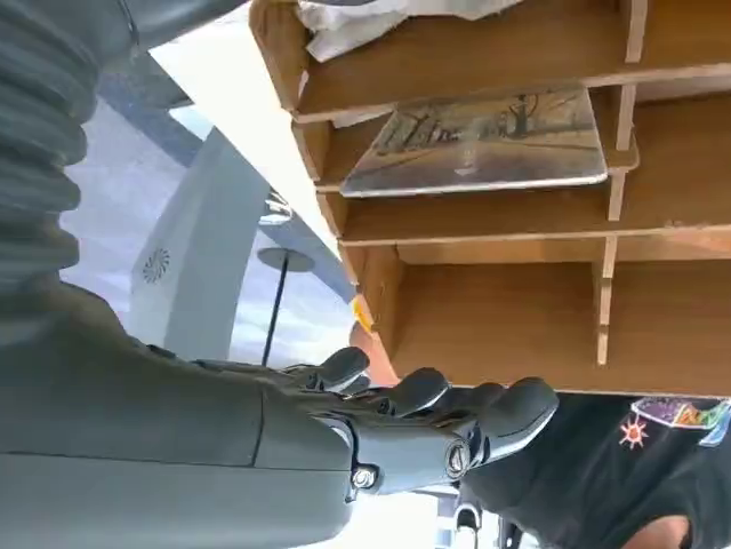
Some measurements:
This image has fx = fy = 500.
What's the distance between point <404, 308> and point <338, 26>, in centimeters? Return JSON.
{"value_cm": 13.6}

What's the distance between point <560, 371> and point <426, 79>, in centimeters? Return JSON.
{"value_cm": 14.0}

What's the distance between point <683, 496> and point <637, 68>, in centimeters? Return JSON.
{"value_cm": 71.2}

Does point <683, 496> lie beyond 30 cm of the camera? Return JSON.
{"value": true}

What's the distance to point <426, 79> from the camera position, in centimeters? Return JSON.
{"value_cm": 14.5}

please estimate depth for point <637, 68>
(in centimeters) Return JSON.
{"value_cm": 12.1}

